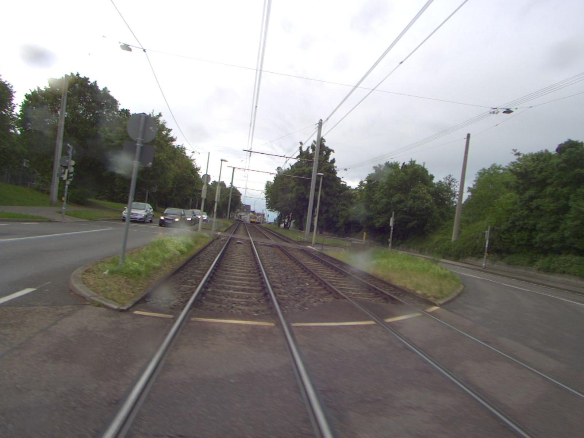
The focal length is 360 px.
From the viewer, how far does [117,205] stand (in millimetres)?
55938

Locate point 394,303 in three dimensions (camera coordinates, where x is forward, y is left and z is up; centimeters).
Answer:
(889, -254, -204)

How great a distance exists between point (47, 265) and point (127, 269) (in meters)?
1.95

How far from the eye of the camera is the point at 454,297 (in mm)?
9987

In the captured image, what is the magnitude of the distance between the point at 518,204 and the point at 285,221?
35.2m

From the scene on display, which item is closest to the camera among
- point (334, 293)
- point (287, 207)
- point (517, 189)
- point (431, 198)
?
point (334, 293)

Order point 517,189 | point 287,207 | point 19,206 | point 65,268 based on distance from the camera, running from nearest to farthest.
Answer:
point 65,268
point 19,206
point 517,189
point 287,207

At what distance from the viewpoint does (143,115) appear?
7.57m

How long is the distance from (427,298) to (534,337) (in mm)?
2814

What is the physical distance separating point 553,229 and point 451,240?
416 inches

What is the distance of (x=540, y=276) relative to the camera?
84.0ft

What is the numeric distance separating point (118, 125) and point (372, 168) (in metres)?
34.9

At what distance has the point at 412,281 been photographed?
11.1m

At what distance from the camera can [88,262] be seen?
332 inches

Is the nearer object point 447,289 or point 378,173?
point 447,289

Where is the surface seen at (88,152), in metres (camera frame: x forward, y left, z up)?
(39.14, 21.91, 6.90)

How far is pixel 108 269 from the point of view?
22.6ft

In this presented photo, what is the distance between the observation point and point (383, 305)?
25.4 feet

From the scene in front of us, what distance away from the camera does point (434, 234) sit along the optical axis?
1660 inches

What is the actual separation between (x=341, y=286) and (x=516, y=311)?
4.57m

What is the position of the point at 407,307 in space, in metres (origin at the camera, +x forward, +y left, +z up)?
(7.88, -2.55, -1.89)

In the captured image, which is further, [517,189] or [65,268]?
[517,189]

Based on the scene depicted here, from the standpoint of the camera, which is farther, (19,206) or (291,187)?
(291,187)
